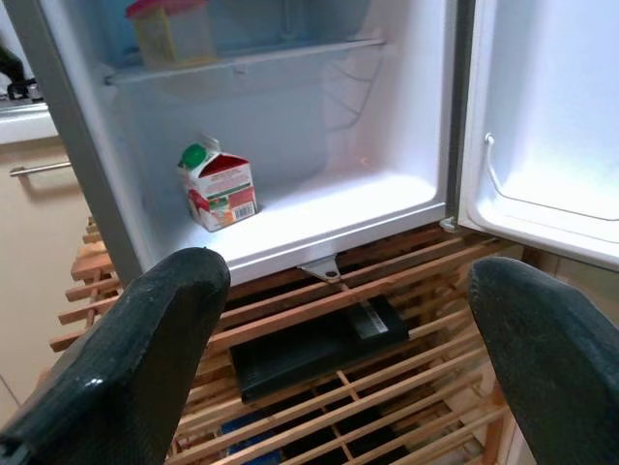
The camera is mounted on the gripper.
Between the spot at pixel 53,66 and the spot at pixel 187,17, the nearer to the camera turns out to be the spot at pixel 53,66.
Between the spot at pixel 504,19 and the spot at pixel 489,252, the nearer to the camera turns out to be the spot at pixel 504,19.
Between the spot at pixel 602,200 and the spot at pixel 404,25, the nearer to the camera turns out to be the spot at pixel 602,200.
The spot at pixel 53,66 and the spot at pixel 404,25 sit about 36.4 cm from each other.
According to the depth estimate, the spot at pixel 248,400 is 50.5 cm from the camera.
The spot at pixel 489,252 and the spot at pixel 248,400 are 35.7 cm apart.
